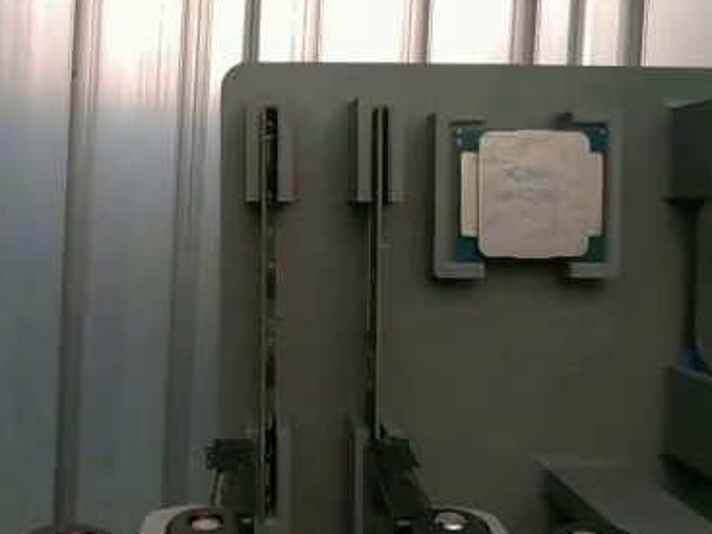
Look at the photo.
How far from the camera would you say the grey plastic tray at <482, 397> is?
~282 millimeters

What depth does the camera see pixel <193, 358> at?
~274 millimeters

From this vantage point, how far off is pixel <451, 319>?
~278 millimeters

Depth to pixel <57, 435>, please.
~269 millimeters

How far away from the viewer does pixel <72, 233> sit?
~265 millimeters

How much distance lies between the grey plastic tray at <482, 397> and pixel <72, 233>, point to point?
~158 millimeters

